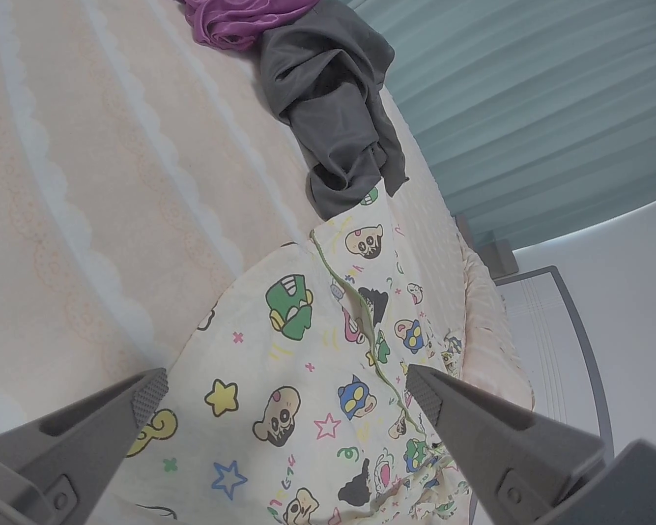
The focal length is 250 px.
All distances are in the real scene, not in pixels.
(1) how far away is pixel (x=278, y=59) from pixel (x=339, y=14)
Tell me briefly.
Solution: Straight-line distance, pixel (x=339, y=14) to pixel (x=278, y=59): 108 millimetres.
(2) how far away is pixel (x=136, y=107) from pixel (x=423, y=201)
Tell me briefly.
Solution: Straight-line distance, pixel (x=423, y=201) to pixel (x=136, y=107): 721 millimetres.
(3) how far away is pixel (x=516, y=241) from pixel (x=407, y=83)
Tell me briefly.
Solution: Straight-line distance, pixel (x=407, y=83) to pixel (x=516, y=241): 1186 millimetres.
(4) Between pixel (x=278, y=59) and pixel (x=516, y=241), which is further from where the shot was taken? Answer in a sentence.
Solution: Between pixel (x=516, y=241) and pixel (x=278, y=59), the object deeper in the scene is pixel (x=516, y=241).
(5) Estimate the distance from the camera to pixel (x=339, y=14). Tell me briefly.
Solution: The z-distance from the camera to pixel (x=339, y=14) is 217 millimetres.
(6) Is pixel (x=423, y=201) nearer the camera than pixel (x=407, y=83), or is it the reverse? Answer in a sentence.
Solution: Pixel (x=423, y=201) and pixel (x=407, y=83) differ in depth, and the closer of them is pixel (x=423, y=201).
(7) Find the distance between pixel (x=136, y=107) and the camera. Tell me briefly.
Solution: The range from the camera to pixel (x=136, y=107) is 123 millimetres.
(8) I want to know how far pixel (x=207, y=451) is from the camera. Answer in a sentence.
Solution: Seen from the camera, pixel (x=207, y=451) lies at a depth of 110 millimetres.
